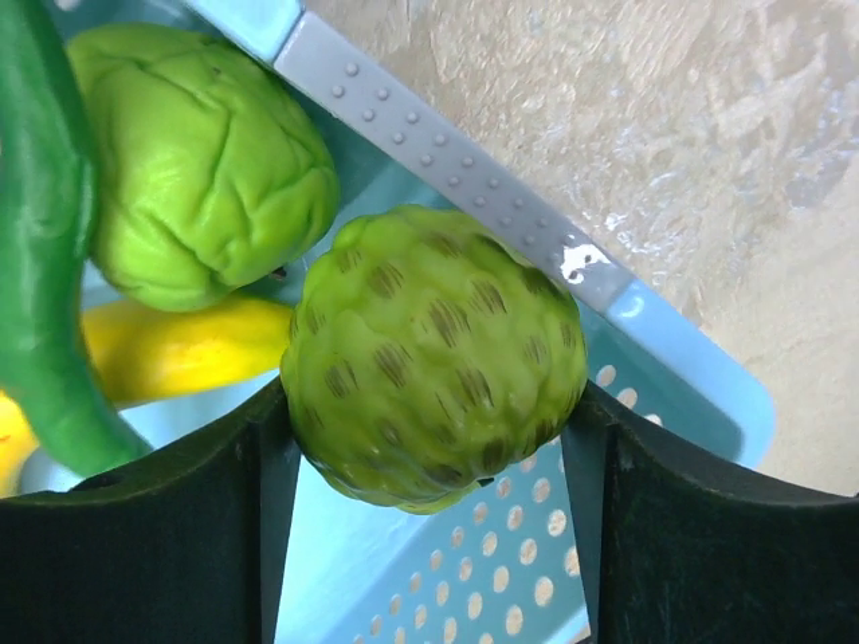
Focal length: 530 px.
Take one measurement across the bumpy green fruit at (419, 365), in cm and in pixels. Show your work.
Physical size ≈ 6.3 cm
Edge pixels: (306, 281), (534, 451)
Size in pixels = √((534 − 306)² + (451 − 281)²) = 284 px
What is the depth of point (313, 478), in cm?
21.5
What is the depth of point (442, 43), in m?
0.162
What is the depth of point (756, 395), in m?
0.125
